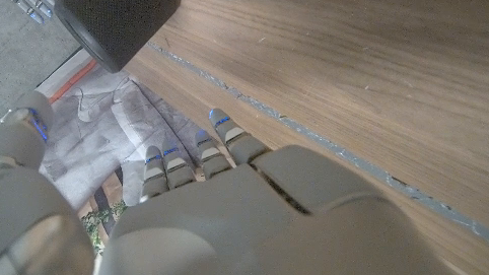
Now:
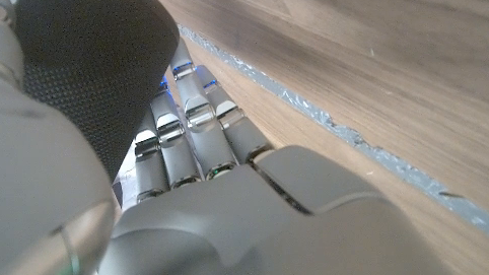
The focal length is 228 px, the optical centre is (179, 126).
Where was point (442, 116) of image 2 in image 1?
[251, 69]
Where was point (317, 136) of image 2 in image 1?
[226, 97]
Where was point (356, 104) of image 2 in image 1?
[226, 70]
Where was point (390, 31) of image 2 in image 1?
[212, 29]
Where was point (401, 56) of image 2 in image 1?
[222, 40]
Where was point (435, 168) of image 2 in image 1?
[268, 100]
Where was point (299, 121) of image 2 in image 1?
[216, 89]
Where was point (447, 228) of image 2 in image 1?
[295, 139]
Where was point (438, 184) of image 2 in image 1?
[275, 110]
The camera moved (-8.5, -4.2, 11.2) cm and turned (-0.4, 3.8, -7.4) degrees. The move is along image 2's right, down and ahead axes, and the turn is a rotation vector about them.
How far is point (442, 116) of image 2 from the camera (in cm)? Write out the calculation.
In image 1: (251, 69)
Lens distortion: small
Corrected for the turn = (251, 69) rotated by (0.4, -3.8, 7.4) degrees = (241, 77)
Parallax in x = 241 - 442 = -201 px
Pixels from centre = 241 - 179 = 62 px
Depth = (focal length · move right - pixels from centre · move ahead) / parallax = (228 · (-8.5) - 62 · 11.2) / (-201) = (-1938 - 694.4) / (-201) = -2632.4 / (-201) = 13.1 cm
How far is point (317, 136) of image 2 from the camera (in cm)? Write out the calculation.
In image 1: (226, 97)
Lens distortion: small
Corrected for the turn = (226, 97) rotated by (0.4, -3.8, 7.4) degrees = (214, 101)
Parallax in x = 214 - 317 = -103 px
Pixels from centre = 214 - 179 = 35 px
Depth = (focal length · move right - pixels from centre · move ahead) / parallax = (228 · (-8.5) - 35 · 11.2) / (-103) = (-1938 - 392) / (-103) = -2330 / (-103) = 22.6 cm
